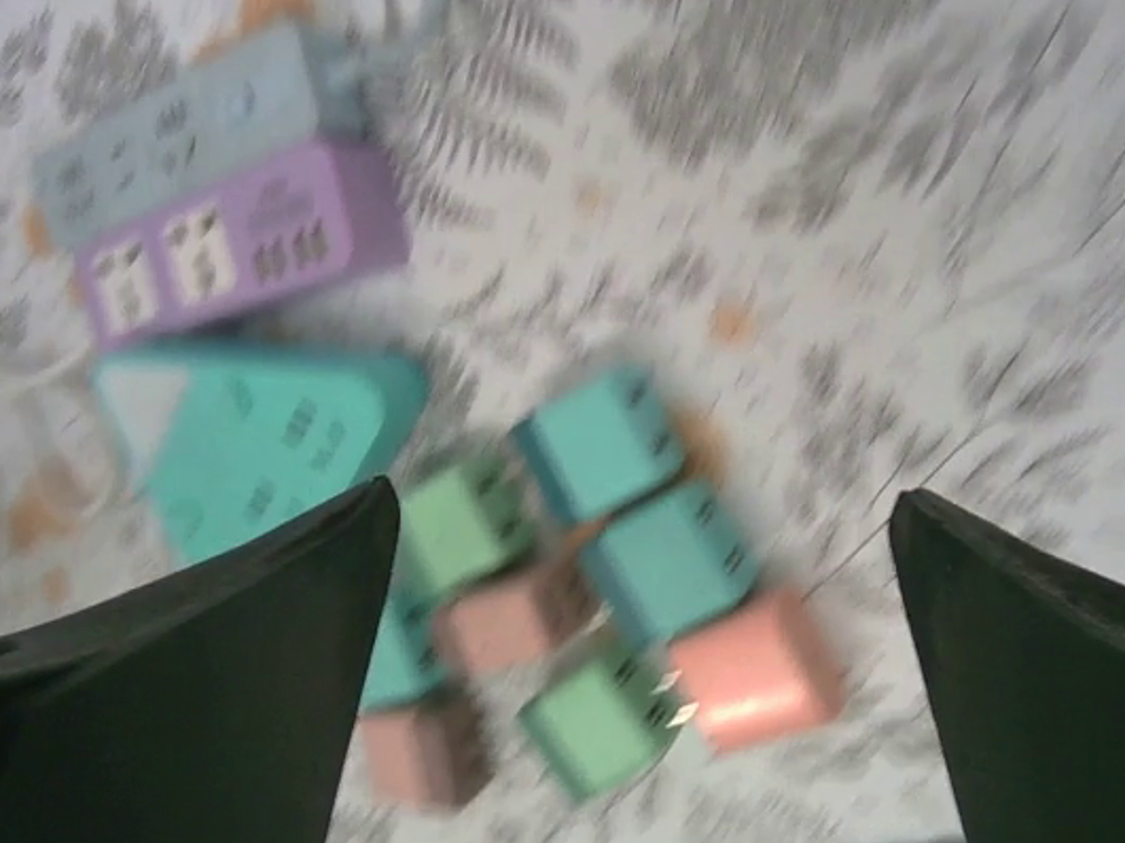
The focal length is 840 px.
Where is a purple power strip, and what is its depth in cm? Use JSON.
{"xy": [306, 221], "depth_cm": 30.2}
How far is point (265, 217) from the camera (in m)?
0.310
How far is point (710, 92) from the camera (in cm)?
26.3
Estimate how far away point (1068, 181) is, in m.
0.226
